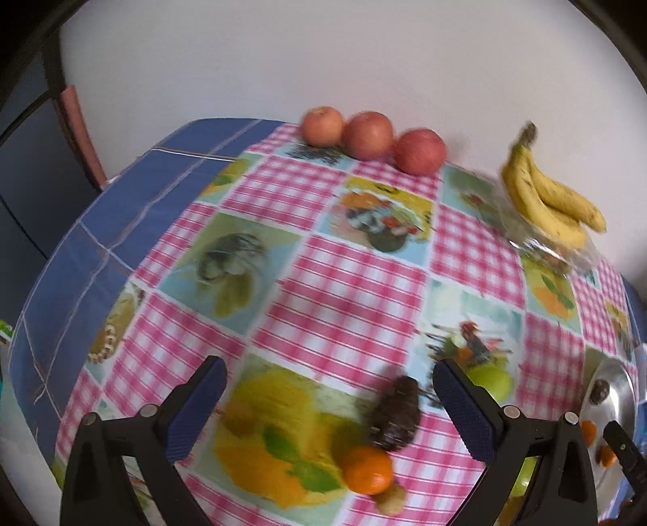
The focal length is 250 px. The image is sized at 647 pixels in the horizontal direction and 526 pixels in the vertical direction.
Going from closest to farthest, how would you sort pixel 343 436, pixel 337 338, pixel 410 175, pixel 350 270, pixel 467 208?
pixel 343 436, pixel 337 338, pixel 350 270, pixel 467 208, pixel 410 175

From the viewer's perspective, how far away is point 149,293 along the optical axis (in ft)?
0.701

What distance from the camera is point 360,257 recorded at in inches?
9.46

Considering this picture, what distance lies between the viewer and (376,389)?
0.180 metres

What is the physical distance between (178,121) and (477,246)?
729 millimetres

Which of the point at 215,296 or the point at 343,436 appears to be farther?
the point at 215,296

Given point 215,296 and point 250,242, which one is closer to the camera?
point 215,296

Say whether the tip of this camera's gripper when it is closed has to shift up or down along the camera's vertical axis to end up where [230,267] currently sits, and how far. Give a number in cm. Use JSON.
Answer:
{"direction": "up", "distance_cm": 5.1}

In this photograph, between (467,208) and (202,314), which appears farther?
(467,208)

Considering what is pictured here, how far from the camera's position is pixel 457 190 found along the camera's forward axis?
31.7 cm

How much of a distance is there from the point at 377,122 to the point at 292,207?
0.181 metres

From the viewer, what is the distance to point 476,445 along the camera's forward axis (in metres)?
0.061

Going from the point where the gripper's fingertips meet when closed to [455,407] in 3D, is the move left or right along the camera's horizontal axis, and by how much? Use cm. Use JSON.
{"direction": "right", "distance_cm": 5.1}

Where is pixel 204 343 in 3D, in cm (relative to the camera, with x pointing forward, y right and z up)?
(19.2, -10.6, -5.1)

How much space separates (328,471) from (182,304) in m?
0.195

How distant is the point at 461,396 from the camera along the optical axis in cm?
7.8

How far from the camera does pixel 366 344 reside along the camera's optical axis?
19.9 centimetres

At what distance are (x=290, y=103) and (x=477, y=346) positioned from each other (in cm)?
49.4

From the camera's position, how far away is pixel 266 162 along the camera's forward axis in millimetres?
323

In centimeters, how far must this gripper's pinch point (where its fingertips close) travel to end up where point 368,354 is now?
7.6

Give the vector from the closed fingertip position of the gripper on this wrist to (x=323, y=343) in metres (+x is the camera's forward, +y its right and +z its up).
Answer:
(0.068, -0.003, -0.013)

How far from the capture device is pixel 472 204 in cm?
30.3

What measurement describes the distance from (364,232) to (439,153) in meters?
0.176

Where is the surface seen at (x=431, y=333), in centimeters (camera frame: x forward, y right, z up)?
(20.3, 9.2, -4.3)

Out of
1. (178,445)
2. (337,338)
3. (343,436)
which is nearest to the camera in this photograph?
(178,445)

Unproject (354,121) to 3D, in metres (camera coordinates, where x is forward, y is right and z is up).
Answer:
(0.300, 0.038, 0.232)

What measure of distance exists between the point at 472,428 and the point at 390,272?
177mm
